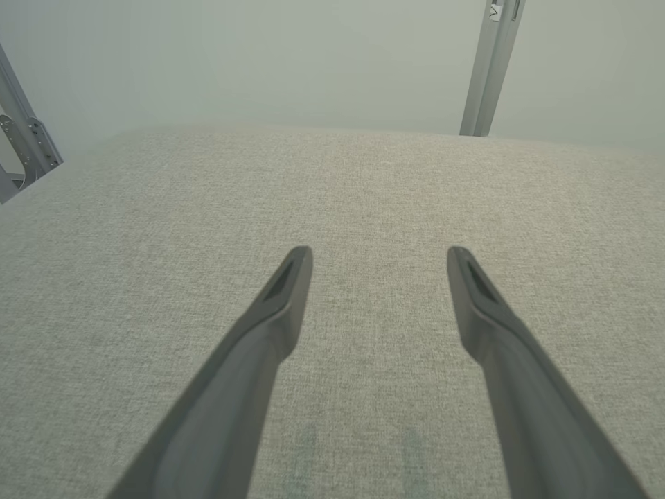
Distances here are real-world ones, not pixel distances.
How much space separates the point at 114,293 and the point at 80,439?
81mm

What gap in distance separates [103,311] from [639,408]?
286 millimetres

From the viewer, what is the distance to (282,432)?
0.155 metres

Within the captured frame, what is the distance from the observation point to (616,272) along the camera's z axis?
20.7 cm

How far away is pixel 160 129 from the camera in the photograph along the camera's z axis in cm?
39.3

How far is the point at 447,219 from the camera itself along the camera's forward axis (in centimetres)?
25.2

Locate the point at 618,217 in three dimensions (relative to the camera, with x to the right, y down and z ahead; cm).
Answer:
(23.4, -2.6, 25.0)

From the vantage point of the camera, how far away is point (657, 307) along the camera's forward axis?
18.6 centimetres

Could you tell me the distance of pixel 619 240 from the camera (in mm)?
228

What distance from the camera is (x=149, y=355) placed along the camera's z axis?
182 mm

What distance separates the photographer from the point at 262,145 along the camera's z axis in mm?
352

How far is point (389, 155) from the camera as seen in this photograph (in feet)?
1.104

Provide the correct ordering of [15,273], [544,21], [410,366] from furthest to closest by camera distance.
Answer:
[544,21], [15,273], [410,366]

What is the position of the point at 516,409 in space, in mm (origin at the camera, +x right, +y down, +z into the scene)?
(36, 32, 64)

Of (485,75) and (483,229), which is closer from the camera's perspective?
(483,229)

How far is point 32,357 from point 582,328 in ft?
0.971

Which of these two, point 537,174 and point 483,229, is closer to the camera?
point 483,229

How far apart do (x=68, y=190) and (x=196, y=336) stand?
0.685ft

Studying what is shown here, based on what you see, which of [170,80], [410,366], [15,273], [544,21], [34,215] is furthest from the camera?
[170,80]

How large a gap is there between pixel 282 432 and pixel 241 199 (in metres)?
0.179

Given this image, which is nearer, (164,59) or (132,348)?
(132,348)

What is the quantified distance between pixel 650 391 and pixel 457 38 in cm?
62.4

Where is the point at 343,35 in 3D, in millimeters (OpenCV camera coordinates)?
(20, -377, 585)
